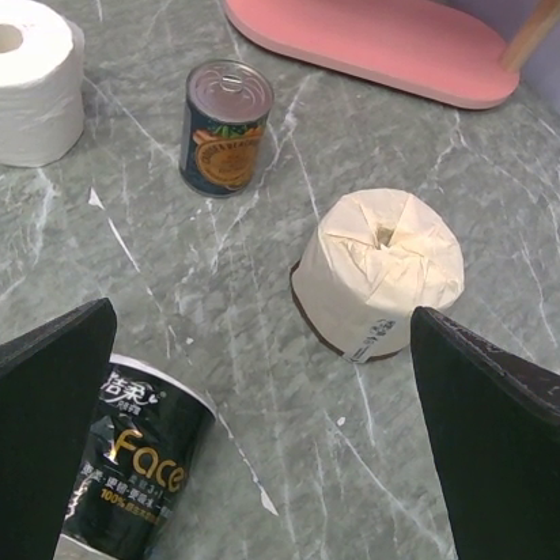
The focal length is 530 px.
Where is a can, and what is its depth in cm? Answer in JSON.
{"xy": [230, 97], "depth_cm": 44.5}
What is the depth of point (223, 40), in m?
0.635
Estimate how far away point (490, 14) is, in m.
0.779
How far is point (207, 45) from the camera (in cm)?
62.5
